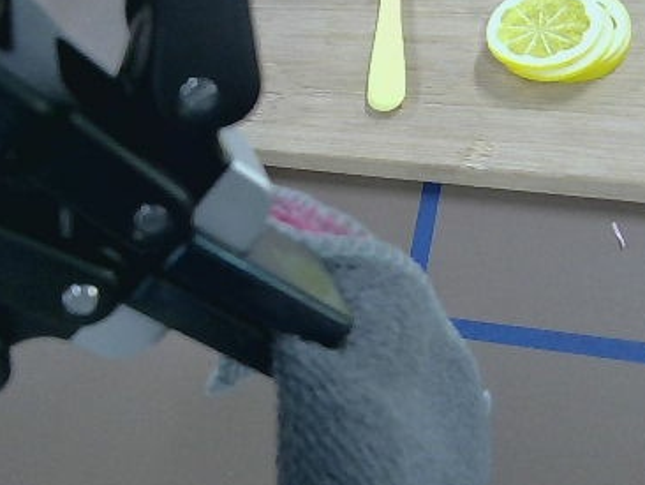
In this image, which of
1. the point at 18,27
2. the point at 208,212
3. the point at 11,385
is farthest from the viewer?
the point at 11,385

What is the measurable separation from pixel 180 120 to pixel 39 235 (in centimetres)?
2.6

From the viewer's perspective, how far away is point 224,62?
112 millimetres

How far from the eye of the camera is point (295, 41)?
50.8 cm

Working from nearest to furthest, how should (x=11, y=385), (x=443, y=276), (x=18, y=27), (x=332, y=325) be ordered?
(x=18, y=27)
(x=332, y=325)
(x=443, y=276)
(x=11, y=385)

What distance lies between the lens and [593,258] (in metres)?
0.407

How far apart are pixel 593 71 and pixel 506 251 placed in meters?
0.106

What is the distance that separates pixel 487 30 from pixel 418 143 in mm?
84

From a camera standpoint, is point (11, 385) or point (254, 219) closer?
point (254, 219)

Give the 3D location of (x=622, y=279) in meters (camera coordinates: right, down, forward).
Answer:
(0.143, 0.018, 0.398)

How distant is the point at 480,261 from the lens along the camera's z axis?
1.380 ft

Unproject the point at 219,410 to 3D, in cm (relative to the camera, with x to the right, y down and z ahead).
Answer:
(-5.3, 8.6, 41.7)

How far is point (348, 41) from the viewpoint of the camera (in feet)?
1.630

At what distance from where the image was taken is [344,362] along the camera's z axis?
0.149 m

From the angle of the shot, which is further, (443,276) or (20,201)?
(443,276)

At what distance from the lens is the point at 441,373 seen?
16.5 centimetres

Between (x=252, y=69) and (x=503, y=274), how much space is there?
1.049 feet

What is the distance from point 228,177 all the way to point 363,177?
13.53 inches

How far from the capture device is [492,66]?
46.1 cm

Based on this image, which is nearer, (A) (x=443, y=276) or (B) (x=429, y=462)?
(B) (x=429, y=462)

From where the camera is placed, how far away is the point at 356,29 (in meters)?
0.500

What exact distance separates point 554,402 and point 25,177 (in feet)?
1.036

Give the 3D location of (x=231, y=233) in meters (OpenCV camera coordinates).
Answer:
(-0.015, -0.001, 0.130)
